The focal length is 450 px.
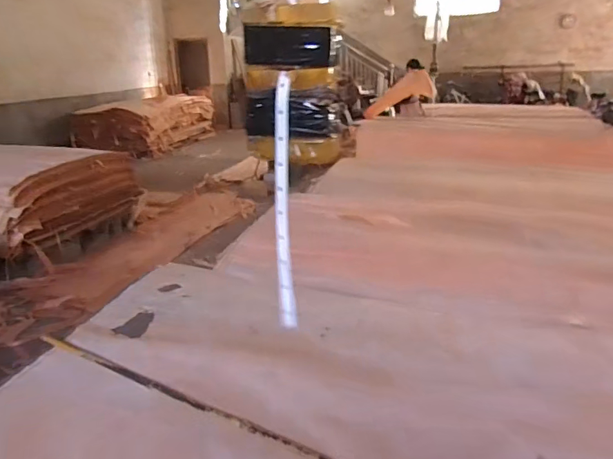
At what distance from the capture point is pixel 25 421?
103.5 cm

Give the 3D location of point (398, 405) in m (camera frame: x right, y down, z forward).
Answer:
(0.207, 0.399, 1.060)

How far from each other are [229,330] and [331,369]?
0.30m

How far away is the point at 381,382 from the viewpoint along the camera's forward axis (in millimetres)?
1108

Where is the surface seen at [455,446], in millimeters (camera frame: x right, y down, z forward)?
(310, 453, 989)

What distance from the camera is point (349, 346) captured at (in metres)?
1.22

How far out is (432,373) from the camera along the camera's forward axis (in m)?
1.10

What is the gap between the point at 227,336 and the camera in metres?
1.23

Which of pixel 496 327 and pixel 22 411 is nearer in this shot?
pixel 22 411

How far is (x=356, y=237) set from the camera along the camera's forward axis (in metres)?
2.70

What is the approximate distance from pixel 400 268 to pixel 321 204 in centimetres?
73.2

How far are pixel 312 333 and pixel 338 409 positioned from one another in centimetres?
23.3

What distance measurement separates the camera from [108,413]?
103.5 centimetres

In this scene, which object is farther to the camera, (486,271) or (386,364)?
(486,271)

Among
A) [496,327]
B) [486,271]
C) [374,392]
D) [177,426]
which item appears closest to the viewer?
[177,426]

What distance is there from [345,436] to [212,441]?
29.6cm

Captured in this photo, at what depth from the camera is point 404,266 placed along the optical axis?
2447 mm

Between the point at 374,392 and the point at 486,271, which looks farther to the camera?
the point at 486,271

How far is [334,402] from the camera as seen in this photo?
42.79 inches

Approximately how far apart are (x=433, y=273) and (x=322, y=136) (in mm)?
1922

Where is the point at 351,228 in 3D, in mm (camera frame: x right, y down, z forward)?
(272, -12, 2766)

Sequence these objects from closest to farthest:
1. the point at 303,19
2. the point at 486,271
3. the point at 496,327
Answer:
the point at 303,19, the point at 496,327, the point at 486,271

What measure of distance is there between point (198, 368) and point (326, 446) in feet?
1.18
